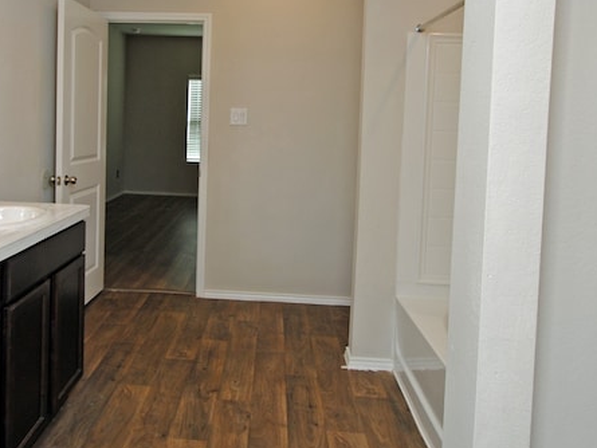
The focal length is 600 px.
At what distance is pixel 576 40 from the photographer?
1.03 m

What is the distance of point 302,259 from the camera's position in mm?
4419

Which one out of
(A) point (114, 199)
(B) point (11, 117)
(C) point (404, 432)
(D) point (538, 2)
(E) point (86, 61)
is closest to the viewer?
(D) point (538, 2)

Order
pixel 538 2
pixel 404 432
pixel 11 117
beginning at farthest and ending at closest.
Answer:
pixel 11 117 > pixel 404 432 > pixel 538 2

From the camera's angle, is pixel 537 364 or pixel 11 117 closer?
pixel 537 364

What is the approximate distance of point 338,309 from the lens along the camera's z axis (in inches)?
171

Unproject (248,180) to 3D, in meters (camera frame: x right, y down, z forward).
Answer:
(-0.35, -0.32, 4.36)

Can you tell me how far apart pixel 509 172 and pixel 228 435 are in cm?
189

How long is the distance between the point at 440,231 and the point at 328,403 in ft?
3.41

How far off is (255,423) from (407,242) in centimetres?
119

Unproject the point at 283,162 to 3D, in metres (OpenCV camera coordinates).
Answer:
(-0.10, -0.44, 4.34)

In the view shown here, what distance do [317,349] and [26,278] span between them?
1.82 meters

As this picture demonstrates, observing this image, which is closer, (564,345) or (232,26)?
(564,345)

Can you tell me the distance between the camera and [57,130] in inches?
144

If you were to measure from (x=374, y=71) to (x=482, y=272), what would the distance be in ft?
7.30

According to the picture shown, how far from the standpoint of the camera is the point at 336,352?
3500mm

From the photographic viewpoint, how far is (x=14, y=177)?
331cm

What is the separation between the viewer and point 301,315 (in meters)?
4.15

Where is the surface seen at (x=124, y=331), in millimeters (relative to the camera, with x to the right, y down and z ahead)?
(-1034, 639, 3714)

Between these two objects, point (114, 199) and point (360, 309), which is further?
point (114, 199)

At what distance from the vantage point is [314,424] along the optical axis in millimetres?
2636

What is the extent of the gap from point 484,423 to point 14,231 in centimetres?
168

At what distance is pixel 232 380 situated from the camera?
10.1 ft
